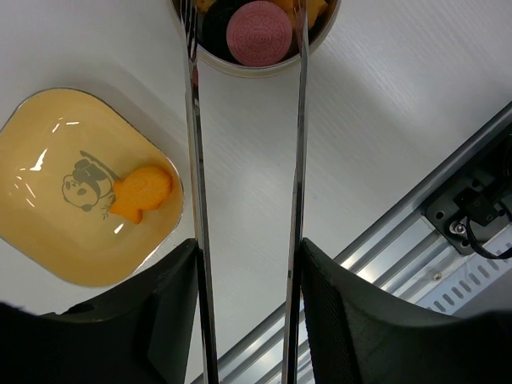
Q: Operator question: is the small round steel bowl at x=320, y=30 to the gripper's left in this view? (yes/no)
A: no
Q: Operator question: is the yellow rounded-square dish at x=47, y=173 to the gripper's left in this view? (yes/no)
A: yes
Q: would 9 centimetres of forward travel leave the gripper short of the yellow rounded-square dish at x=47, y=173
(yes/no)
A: yes
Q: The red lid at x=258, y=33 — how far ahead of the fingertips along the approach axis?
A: approx. 15.0 centimetres
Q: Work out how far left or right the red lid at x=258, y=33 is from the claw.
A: right: 0.7 centimetres
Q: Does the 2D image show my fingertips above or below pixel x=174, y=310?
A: above
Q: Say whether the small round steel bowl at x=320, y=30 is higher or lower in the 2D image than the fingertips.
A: higher
